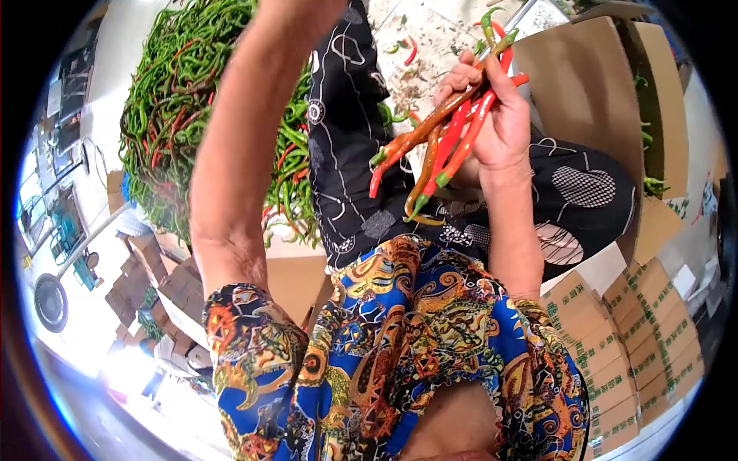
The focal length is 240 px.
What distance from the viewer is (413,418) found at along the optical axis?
13.8 cm

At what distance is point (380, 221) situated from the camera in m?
0.38

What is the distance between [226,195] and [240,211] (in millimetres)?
22

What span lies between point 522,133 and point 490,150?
41mm

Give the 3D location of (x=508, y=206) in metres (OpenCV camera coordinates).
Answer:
(0.152, -0.030, 0.240)

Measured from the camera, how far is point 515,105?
0.17m

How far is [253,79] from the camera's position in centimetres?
11.8

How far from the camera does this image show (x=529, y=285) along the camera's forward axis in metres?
0.27

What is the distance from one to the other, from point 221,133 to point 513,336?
31.5cm

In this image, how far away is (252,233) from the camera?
21.8 cm

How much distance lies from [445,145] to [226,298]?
252mm

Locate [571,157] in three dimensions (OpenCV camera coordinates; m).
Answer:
(0.243, -0.094, 0.207)

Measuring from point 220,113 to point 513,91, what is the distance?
252 mm

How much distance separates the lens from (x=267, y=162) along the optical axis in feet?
0.64

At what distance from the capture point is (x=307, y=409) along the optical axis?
0.452 feet

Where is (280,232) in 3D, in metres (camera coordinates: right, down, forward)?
(-0.347, -0.001, 0.810)

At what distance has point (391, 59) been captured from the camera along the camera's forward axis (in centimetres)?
44.9
